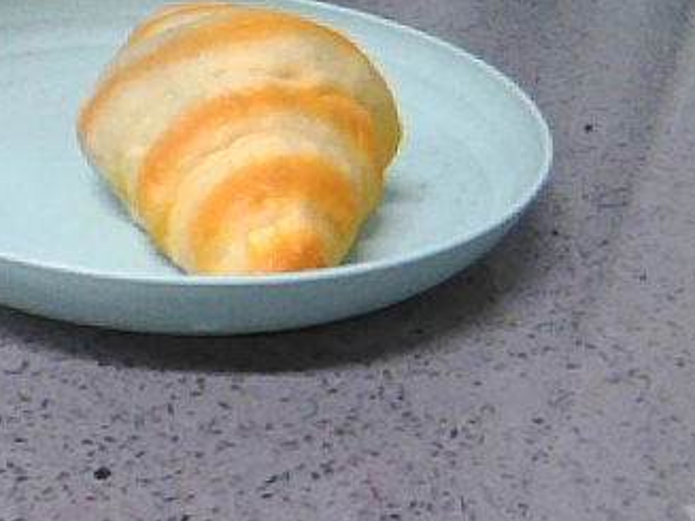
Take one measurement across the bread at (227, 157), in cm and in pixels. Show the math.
True size ≈ 7.0 cm
Edges: (172, 257), (305, 20)
Size in the image = √((305 - 172)² + (257 - 20)²) = 272 px
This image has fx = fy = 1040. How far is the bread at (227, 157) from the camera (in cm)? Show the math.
Distance = focal length × true size / size in the image = 1040 × 7.0 / 272 = 26.8 cm
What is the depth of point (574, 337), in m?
0.260
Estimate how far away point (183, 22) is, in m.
0.270
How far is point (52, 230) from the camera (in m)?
0.274
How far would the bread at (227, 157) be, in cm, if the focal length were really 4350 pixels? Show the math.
Distance = focal length × true size / size in the image = 4350 × 7.0 / 272 = 111.9 cm
